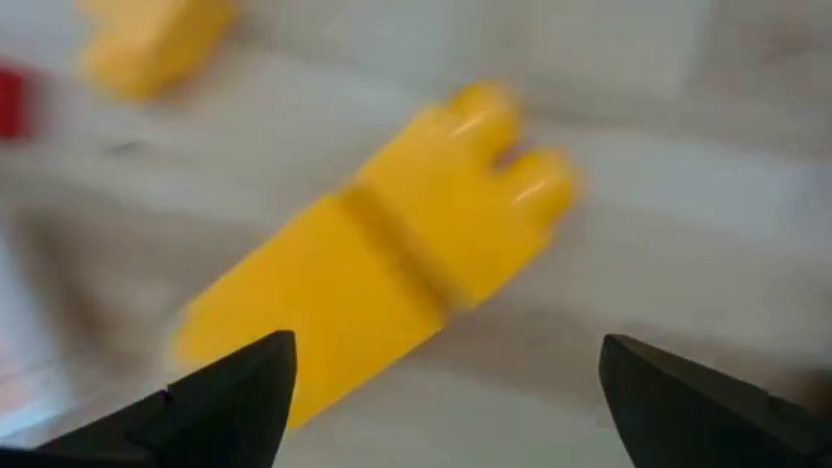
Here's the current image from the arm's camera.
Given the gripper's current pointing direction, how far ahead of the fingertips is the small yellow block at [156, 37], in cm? 9.1 cm.
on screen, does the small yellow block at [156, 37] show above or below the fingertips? Above.
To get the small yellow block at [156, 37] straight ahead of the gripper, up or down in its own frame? Up.
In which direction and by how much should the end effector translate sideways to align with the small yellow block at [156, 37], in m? Left by 0.098 m.
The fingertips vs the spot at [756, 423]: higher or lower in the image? Higher.
